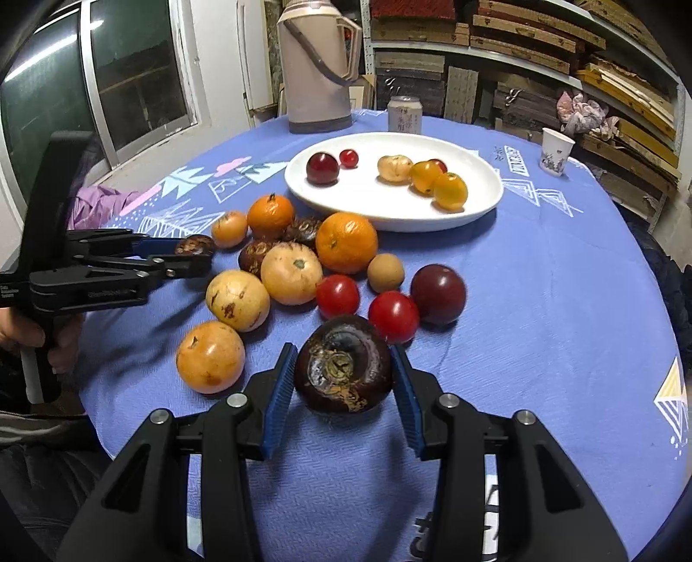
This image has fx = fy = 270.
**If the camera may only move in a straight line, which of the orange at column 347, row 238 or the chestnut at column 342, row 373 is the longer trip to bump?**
the orange

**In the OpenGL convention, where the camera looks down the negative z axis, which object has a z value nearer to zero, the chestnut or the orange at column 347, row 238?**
the chestnut

